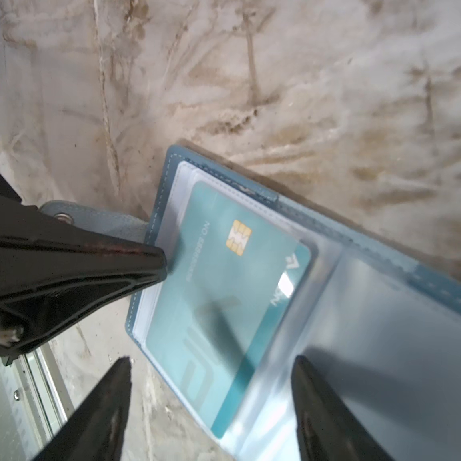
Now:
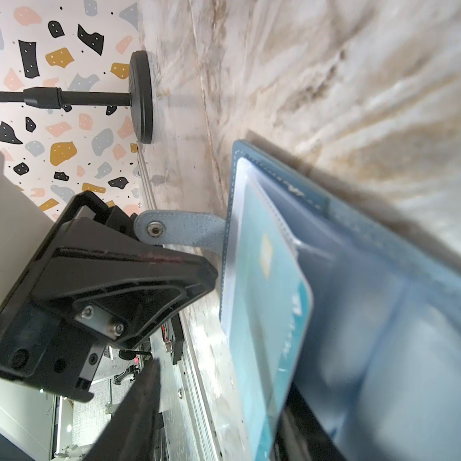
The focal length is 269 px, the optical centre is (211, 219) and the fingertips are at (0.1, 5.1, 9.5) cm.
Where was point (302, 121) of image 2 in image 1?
[219, 144]
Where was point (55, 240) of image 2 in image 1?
out of view
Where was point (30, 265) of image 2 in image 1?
out of view
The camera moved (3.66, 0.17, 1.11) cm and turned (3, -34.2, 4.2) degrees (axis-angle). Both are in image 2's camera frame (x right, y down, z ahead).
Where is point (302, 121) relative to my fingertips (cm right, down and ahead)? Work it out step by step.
In image 1: (219, 144)
Lens distortion: small
Corrected for the turn = (219, 144) rotated by (-3, 34.2, -4.2) degrees = (397, 137)
Disparity in x = 397 - 302 = 95 px
Pixels from centre = 397 - 211 = 186 px
Depth = (focal length * move right - pixels from centre * move ahead) / disparity = (269 * 3.66 - 186 * 1.11) / 95 = (984.54 - 206.46) / 95 = 778.08 / 95 = 8.2 cm
Right of the camera ~ 2.8 cm
Down from the camera ~ -2.8 cm
From the fingertips = (right, down, depth) - fingertips = (2.8, -2.8, 8.2) - (0.1, 5.1, 9.5) = (2.7, -7.9, -1.3) cm
Would the fingertips close on that exact spot? no
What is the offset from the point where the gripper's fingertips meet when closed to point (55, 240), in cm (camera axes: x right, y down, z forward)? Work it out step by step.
In image 1: out of view, so can't triangulate
Depth by eye ~ 13.4 cm
Right of the camera = (x - centre x) * depth / focal length = (55 - 211) * 13.4 / 269 = -7.8 cm
Down from the camera = (y - centre y) * depth / focal length = (240 - 219) * 13.4 / 269 = 1.0 cm
From the fingertips = (right, down, depth) - fingertips = (-7.8, 1.0, 13.4) - (0.1, 5.1, 9.5) = (-7.9, -4.1, 3.9) cm
Would the fingertips close on that exact spot? no
